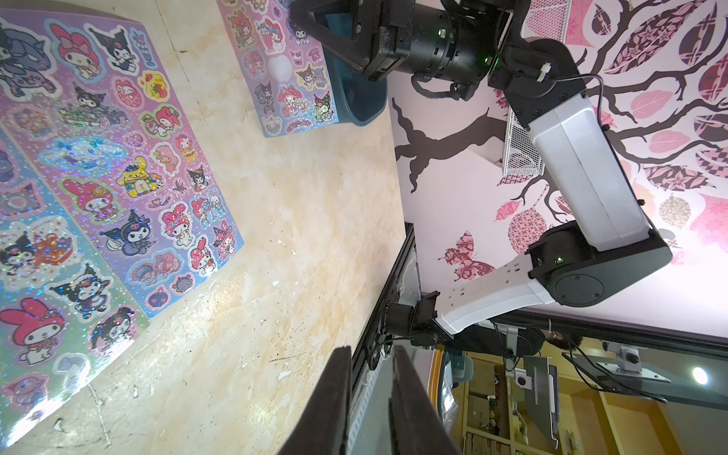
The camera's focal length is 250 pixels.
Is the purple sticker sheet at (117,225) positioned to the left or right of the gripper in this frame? Left.
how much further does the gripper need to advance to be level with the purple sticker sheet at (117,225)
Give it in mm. 77 mm.
